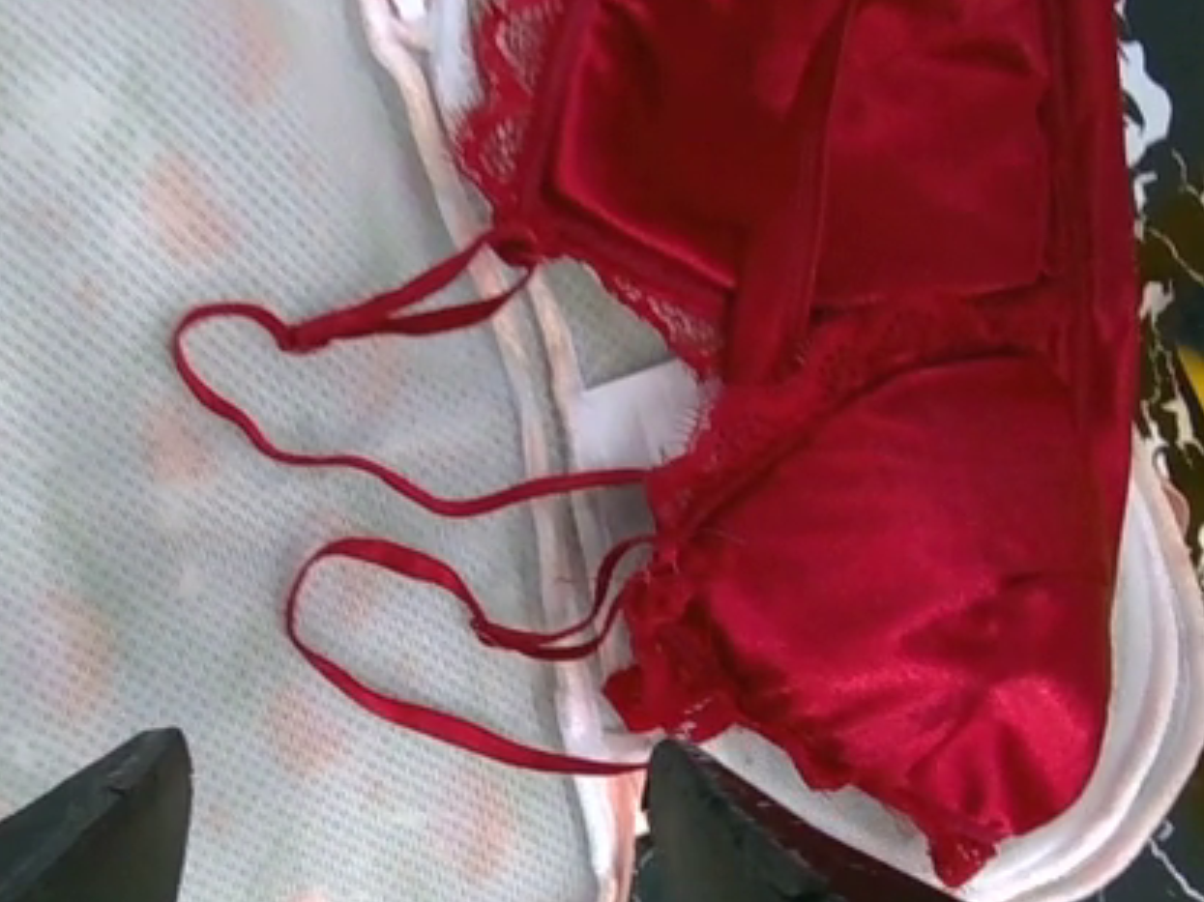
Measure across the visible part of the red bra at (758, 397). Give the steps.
Real span ≈ 22.3 cm
Endpoints: (198, 397), (1135, 397)
Span in the image = 1135 - 198 = 937 px
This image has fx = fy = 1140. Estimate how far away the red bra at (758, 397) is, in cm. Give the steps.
Depth = focal length * real span / span in the image = 1140 * 22.3 / 937 = 27.1 cm
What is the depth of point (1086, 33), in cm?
25.3
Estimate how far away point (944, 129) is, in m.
0.26
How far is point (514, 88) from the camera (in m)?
0.25
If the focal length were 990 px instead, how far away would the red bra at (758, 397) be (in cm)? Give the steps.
Depth = focal length * real span / span in the image = 990 * 22.3 / 937 = 23.6 cm
